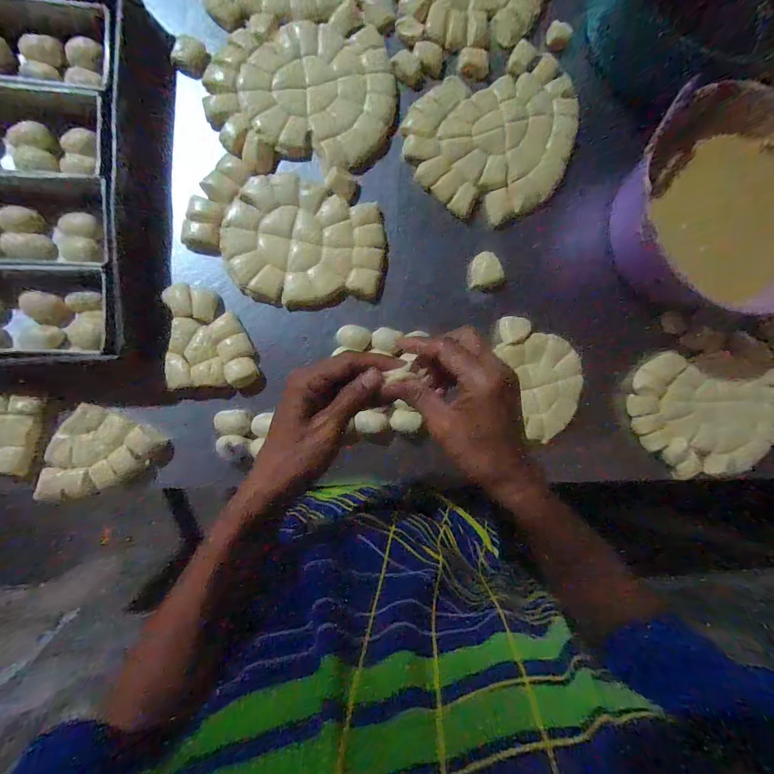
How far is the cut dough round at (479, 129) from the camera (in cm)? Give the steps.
Opposite edges: (400, 128), (578, 128)
Real size ~ 25.0 cm
Size in pixels = 578 - 400 = 178 px
Focal length ~ 380 px
Distance from the camera = focal length * real size / size in pixels = 380 * 25.0 / 178 = 53.4 cm
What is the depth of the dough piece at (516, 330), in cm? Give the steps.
Opposite edges: (495, 330), (532, 330)
Real size ~ 5.2 cm
Size in pixels = 532 - 495 = 37 px
Distance from the camera = focal length * real size / size in pixels = 380 * 5.2 / 37 = 53.4 cm
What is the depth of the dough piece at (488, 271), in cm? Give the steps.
Opposite edges: (485, 250), (485, 291)
Real size ~ 5.7 cm
Size in pixels = 291 - 250 = 41 px
Distance from the camera = focal length * real size / size in pixels = 380 * 5.7 / 41 = 52.8 cm
